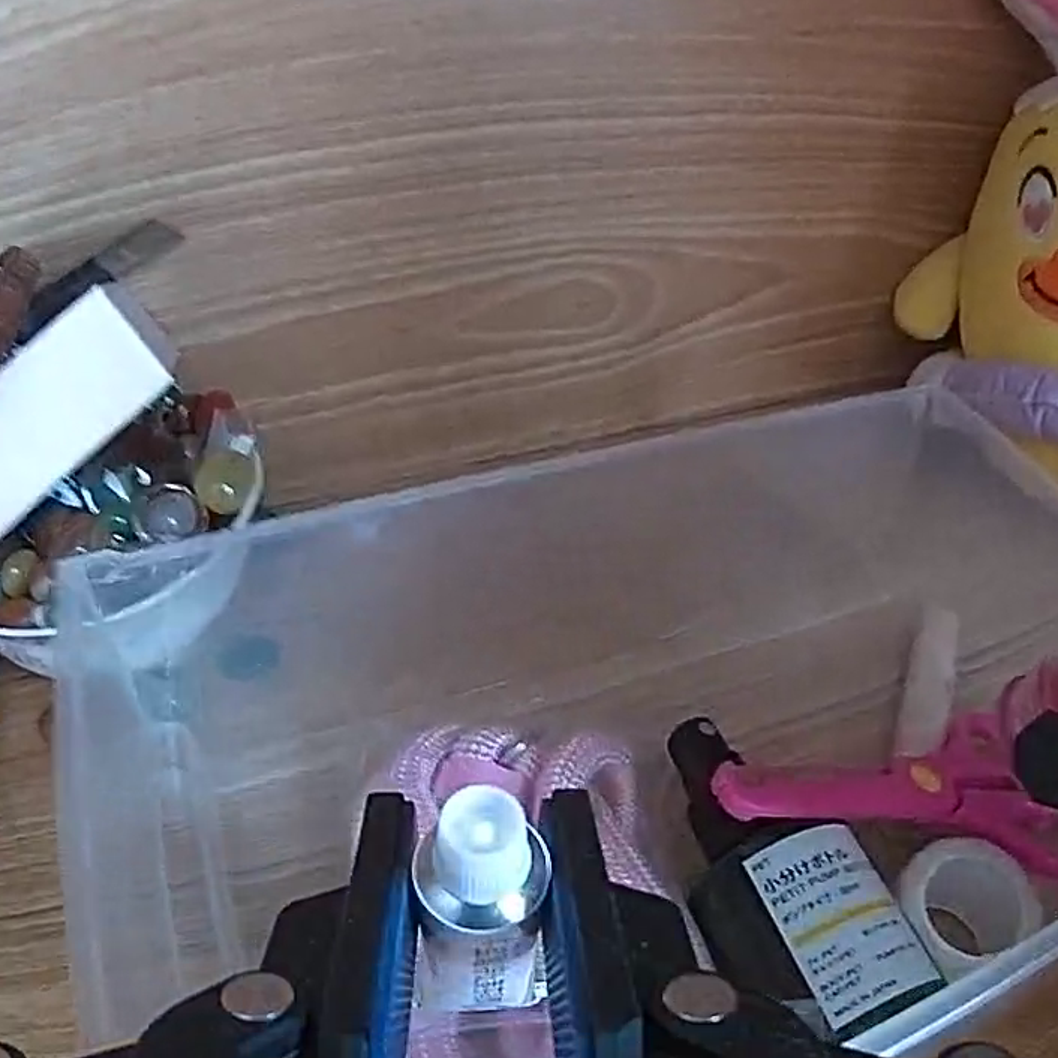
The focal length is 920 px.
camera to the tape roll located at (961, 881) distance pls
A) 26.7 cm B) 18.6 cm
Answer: B
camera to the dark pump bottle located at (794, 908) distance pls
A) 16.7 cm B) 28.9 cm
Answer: A
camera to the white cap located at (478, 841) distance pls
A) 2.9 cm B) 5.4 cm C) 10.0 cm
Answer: C
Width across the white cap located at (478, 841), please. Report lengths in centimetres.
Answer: 1.1 cm.
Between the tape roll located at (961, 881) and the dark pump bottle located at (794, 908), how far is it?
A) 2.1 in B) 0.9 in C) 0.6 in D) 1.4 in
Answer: A
